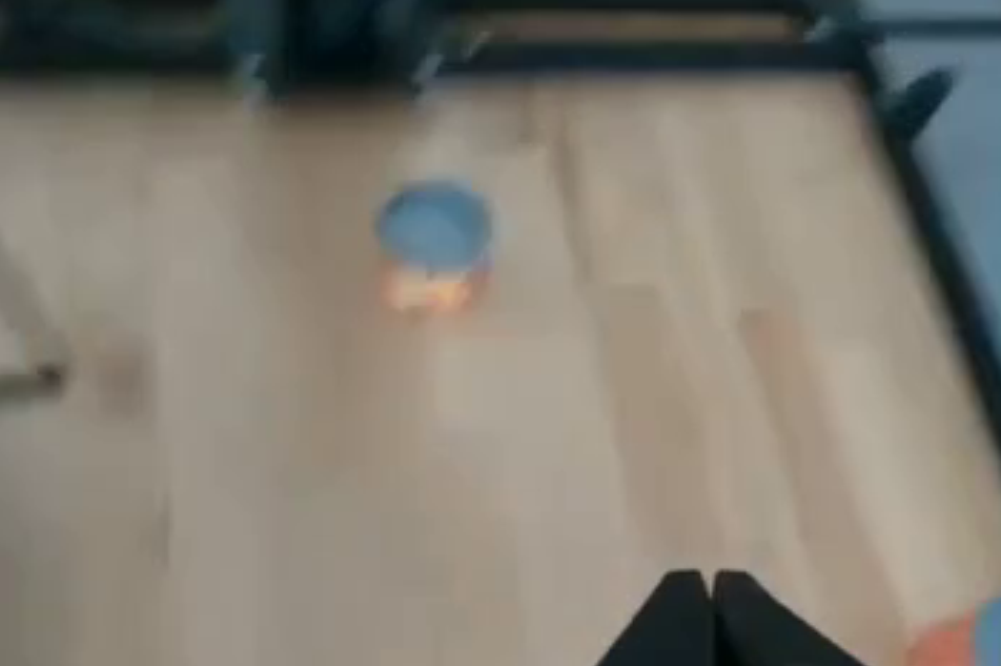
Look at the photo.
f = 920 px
how wide is the can at (433, 230), more than 1 inch? Reply YES or NO. -> YES
Give the depth of the can at (433, 230) relative to the camera. -> roughly 20.3 inches
